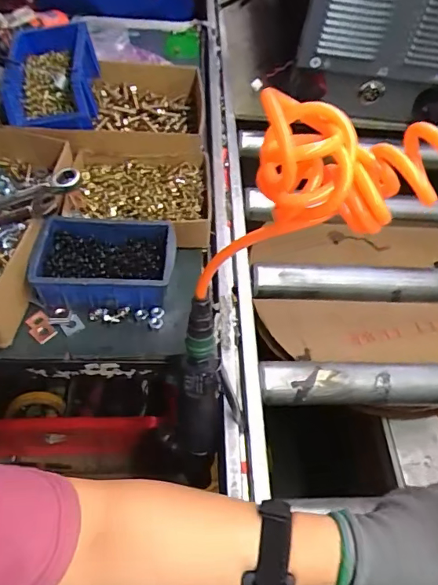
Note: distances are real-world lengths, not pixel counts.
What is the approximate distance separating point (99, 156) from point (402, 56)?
0.47 m

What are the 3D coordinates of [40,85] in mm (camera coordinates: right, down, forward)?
(-225, -260, 577)

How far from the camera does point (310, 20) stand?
2.160ft

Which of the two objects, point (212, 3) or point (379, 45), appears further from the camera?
point (212, 3)

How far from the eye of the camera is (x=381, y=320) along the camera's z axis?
744 mm

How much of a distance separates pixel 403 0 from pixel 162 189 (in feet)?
1.36

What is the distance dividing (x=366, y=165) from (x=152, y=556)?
28.3cm

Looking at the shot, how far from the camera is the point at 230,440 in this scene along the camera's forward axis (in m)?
0.44

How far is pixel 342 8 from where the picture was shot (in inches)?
24.38

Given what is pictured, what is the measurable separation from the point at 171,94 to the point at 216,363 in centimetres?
43.4

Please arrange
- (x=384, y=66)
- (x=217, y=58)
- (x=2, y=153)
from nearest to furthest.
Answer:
(x=2, y=153)
(x=384, y=66)
(x=217, y=58)

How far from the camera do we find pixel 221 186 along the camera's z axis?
2.124 ft

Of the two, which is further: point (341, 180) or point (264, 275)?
point (264, 275)

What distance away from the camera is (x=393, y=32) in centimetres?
65.5

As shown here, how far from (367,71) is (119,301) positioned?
1.765 ft

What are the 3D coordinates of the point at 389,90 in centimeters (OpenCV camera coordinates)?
(27.8, -32.8, 74.6)

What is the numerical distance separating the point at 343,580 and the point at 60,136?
1.726 ft

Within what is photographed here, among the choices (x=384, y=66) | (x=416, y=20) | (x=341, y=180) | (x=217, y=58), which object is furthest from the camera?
(x=217, y=58)

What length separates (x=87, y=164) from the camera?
1.938ft

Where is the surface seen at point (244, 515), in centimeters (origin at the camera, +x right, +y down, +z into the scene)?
(1.8, 15.7, 32.3)

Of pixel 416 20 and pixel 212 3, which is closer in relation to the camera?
pixel 416 20

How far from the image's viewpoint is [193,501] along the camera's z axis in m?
0.33

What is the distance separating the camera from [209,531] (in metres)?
0.31
